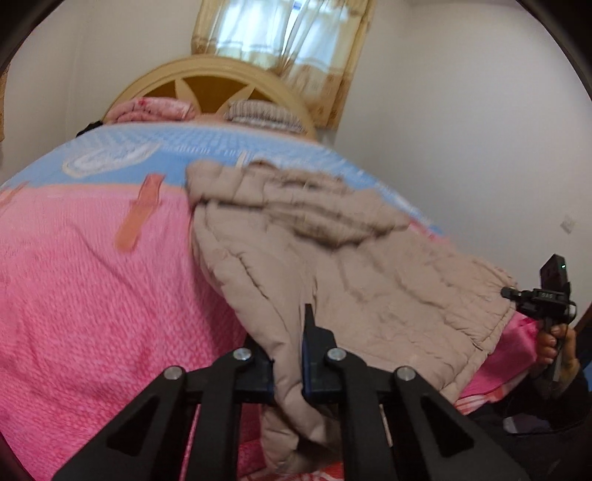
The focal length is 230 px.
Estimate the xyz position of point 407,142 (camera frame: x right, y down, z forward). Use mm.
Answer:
(1003, -941, 1592)

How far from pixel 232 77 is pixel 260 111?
44.0 centimetres

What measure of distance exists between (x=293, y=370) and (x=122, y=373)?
0.169 m

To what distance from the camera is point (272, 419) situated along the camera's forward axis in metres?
0.070

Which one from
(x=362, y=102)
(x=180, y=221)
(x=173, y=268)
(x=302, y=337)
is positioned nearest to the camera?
(x=302, y=337)

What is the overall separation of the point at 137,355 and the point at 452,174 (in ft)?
5.993

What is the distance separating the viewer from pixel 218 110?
151.8 centimetres

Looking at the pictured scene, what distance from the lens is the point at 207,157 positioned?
2.052 ft

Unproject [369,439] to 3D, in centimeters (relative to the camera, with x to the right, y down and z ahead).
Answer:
(2.0, 4.8, 4.1)

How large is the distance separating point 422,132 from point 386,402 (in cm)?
199.5

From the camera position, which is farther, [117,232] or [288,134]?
[288,134]

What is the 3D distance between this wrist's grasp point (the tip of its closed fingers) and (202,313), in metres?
0.124

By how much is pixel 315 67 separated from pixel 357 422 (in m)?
2.206

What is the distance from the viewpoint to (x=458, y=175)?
121.2cm

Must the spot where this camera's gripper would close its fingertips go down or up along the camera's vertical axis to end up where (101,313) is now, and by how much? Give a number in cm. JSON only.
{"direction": "down", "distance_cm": 2.7}

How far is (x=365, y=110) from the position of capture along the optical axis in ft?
6.062

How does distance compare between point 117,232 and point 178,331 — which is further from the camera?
point 117,232

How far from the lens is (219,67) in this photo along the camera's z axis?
1280mm

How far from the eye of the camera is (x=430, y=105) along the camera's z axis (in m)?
1.277

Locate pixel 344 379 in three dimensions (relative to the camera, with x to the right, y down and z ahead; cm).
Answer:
(1.8, 4.2, 6.5)

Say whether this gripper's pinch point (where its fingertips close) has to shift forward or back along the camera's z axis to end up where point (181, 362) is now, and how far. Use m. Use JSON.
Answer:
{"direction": "forward", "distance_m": 0.041}

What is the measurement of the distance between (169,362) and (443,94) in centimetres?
210.2

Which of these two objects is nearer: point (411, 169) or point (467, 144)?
point (467, 144)

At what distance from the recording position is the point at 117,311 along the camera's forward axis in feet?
0.583

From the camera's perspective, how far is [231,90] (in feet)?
4.715

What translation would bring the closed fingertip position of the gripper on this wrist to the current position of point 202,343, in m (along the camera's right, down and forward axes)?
(-0.082, 0.051, 0.061)

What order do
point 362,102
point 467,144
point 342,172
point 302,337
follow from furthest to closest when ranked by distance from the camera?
1. point 362,102
2. point 467,144
3. point 342,172
4. point 302,337
